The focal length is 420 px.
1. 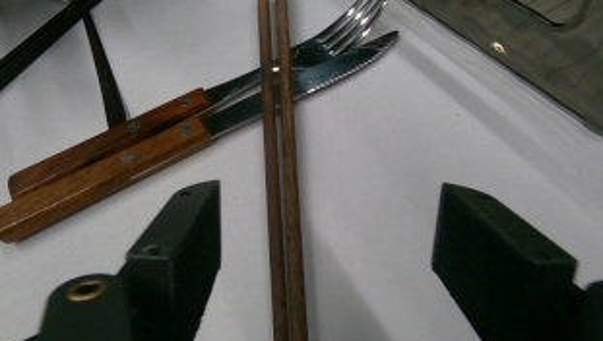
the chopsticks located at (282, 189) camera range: 18 centimetres.
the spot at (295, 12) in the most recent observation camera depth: 24 centimetres.
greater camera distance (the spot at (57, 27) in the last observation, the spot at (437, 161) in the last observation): The spot at (57, 27) in the last observation.
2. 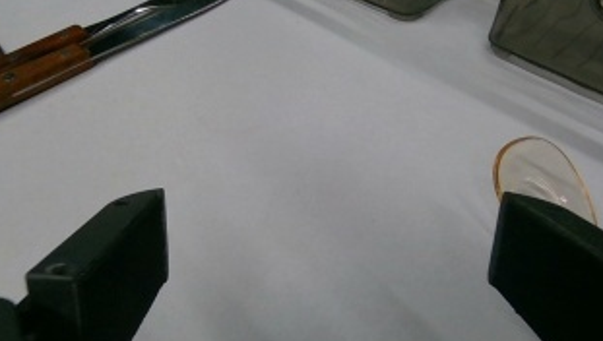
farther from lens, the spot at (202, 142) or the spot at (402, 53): The spot at (402, 53).
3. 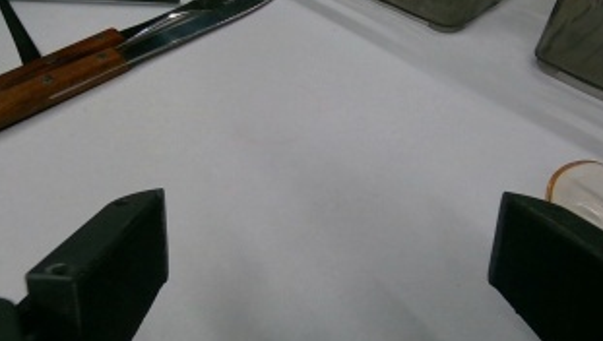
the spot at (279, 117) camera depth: 18 centimetres.
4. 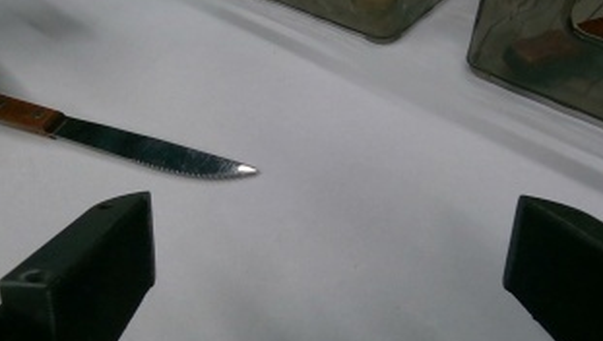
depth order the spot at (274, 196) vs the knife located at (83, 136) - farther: The knife located at (83, 136).
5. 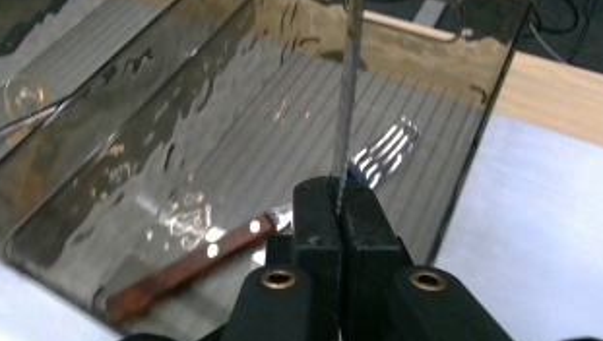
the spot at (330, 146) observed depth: 28 centimetres.
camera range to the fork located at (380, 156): 27 centimetres.
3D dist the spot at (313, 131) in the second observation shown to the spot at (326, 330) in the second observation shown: 8 centimetres.
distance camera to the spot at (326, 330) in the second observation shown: 12 centimetres.
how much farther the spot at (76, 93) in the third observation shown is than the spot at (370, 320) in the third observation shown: 8 centimetres.
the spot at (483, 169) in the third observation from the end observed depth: 16 centimetres.
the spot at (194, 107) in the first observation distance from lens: 20 centimetres.
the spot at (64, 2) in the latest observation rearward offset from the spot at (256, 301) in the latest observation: 30 centimetres.
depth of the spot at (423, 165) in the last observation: 27 centimetres.
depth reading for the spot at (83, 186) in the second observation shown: 16 centimetres.
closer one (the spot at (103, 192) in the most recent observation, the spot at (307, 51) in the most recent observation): The spot at (103, 192) in the most recent observation.
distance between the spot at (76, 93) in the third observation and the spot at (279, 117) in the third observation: 10 centimetres.
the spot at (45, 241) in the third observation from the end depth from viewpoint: 15 centimetres.
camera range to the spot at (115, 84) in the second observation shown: 20 centimetres.
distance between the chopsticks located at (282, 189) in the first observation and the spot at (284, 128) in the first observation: 3 centimetres.
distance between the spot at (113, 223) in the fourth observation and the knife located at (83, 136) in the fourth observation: 14 centimetres.
